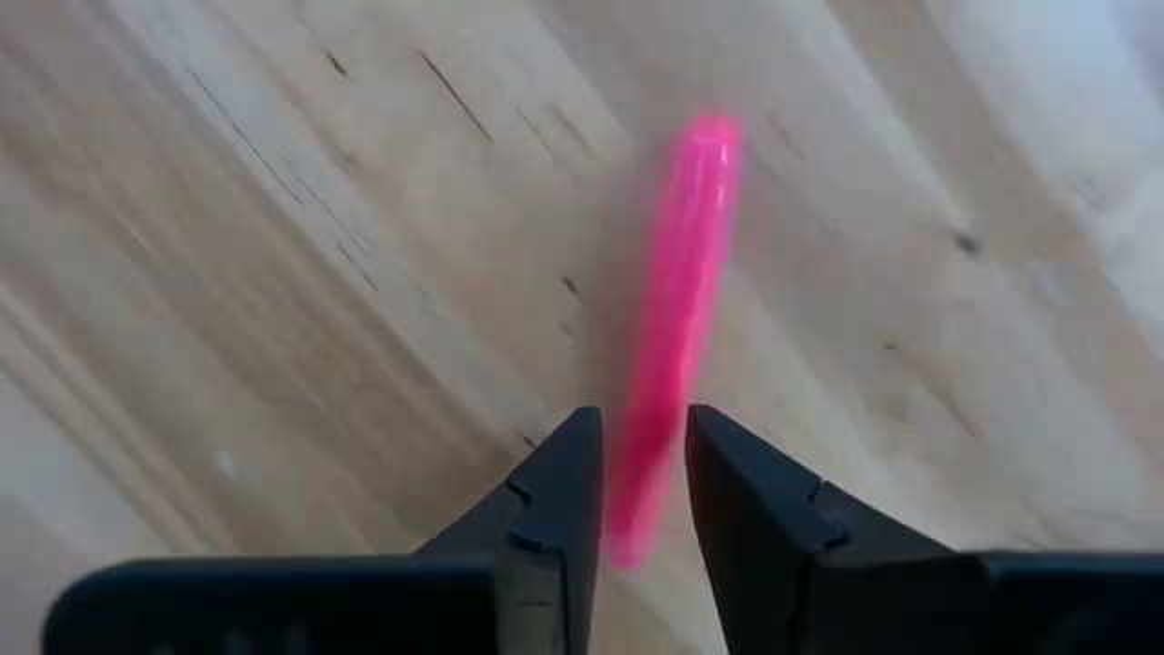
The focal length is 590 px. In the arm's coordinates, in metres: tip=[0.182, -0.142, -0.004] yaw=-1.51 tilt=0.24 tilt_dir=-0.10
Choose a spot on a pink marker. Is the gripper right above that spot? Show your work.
Pink marker: at (673, 293)
Going straight down, the gripper lands at: (641, 417)
Error right in the picture: about 0.007 m
Error up in the picture: about 0.025 m
Picture right, in the arm's axes = (cos(yaw), sin(yaw)) = (cos(-1.51), sin(-1.51)) = (0.061, -0.998)
Picture up, in the arm's axes = (-sin(yaw), cos(yaw)) = (0.998, 0.061)
Move = error right * picture right + error up * picture up = 0.007 * (0.061, -0.998) + 0.025 * (0.998, 0.061) = (0.025, -0.005) m
Goal = tip + move = (0.182, -0.142) + (0.025, -0.005) = (0.207, -0.147) m
Distance to move = sqrt(0.025^2 + (-0.005)^2) = 0.025 m
Lined up (within 0.02 m)? 0.025 >= 0.02, so no
